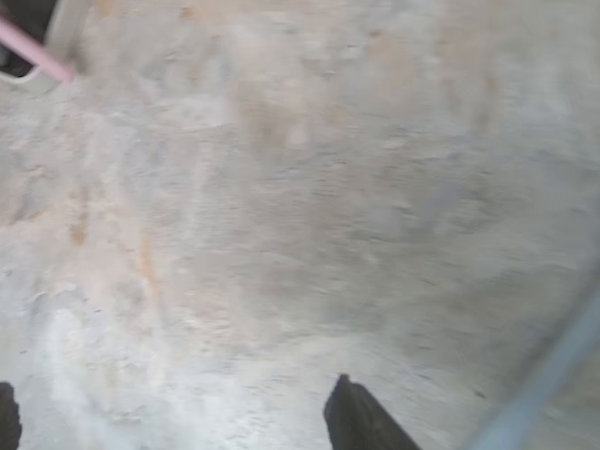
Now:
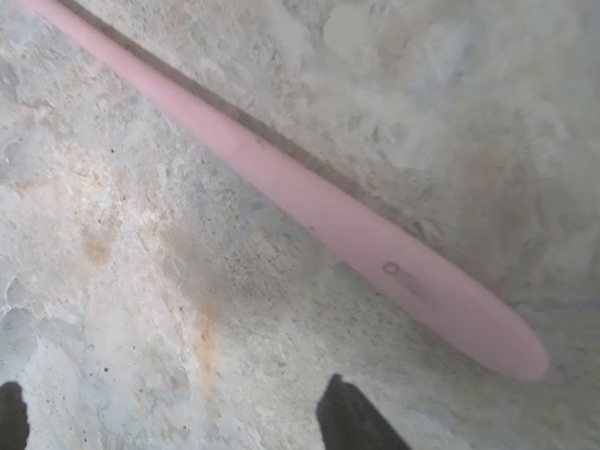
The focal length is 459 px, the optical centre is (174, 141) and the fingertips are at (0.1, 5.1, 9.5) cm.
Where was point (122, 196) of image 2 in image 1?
[87, 198]
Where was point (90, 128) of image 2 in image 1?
[65, 168]
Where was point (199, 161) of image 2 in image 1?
[122, 162]
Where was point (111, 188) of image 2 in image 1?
[80, 197]
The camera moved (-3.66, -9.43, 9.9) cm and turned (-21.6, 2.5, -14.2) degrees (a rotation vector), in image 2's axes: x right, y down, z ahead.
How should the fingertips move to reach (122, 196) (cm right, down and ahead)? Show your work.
Match in image 1: (87, 198)
Lens distortion: small
Corrected for the turn = (87, 198) rotated by (21.6, -2.5, 14.2) degrees = (73, -4)
Disparity in y = -4 - 196 = -200 px
Pixels from centre = -4 - 141 = -145 px
Depth = (focal length * move down - pixels from centre * move ahead) / disparity = (459 * (-9.43) - (-145) * 9.9) / (-200) = (-4328.37 - (-1435.5)) / (-200) = -2892.87 / (-200) = 14.5 cm
Right of the camera = (x - centre x) * depth / focal length = (122 - 174) * 14.5 / 459 = -1.6 cm
Down from the camera = (y - centre y) * depth / focal length = (196 - 141) * 14.5 / 459 = 1.7 cm
Offset = (right, down, depth) - fingertips = (-1.6, 1.7, 14.5) - (0.1, 5.1, 9.5) = (-1.7, -3.4, 5.0) cm
Between the fingers? no
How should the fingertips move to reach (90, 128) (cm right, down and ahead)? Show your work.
Match in image 1: (65, 168)
Lens distortion: small
Corrected for the turn = (65, 168) rotated by (21.6, -2.5, 14.2) degrees = (55, -42)
Disparity in y = -42 - 128 = -170 px
Pixels from centre = -42 - 141 = -183 px
Depth = (focal length * move down - pixels from centre * move ahead) / disparity = (459 * (-9.43) - (-183) * 9.9) / (-170) = (-4328.37 - (-1811.7)) / (-170) = -2516.67 / (-170) = 14.8 cm
Right of the camera = (x - centre x) * depth / focal length = (90 - 174) * 14.8 / 459 = -2.7 cm
Down from the camera = (y - centre y) * depth / focal length = (128 - 141) * 14.8 / 459 = -0.4 cm
Offset = (right, down, depth) - fingertips = (-2.7, -0.4, 14.8) - (0.1, 5.1, 9.5) = (-2.8, -5.5, 5.3) cm
Between the fingers? no
